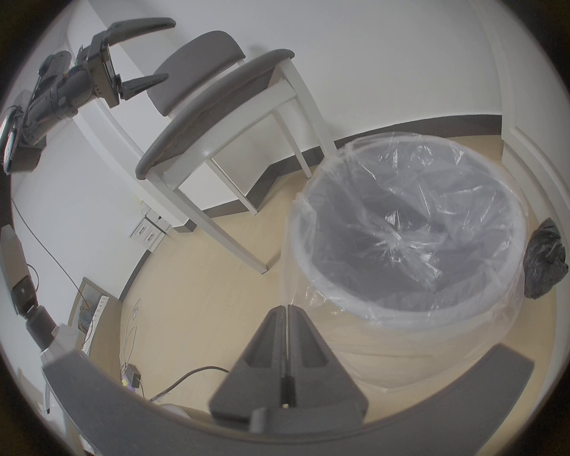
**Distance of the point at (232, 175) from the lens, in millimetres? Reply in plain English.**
The point at (232, 175) lies at roughly 687 mm from the camera.

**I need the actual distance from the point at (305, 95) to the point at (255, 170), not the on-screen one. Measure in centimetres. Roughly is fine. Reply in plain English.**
distance from the point at (305, 95) to the point at (255, 170) is roughly 61 cm

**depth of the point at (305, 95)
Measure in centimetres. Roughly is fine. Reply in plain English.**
From the lens, the point at (305, 95) is about 23 cm away.

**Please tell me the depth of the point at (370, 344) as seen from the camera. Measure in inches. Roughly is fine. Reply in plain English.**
The distance between the lens and the point at (370, 344) is 9 in.

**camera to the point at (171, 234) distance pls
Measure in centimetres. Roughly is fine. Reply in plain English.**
Along the camera's viewing axis, the point at (171, 234) is 179 cm out.

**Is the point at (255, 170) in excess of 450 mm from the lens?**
yes

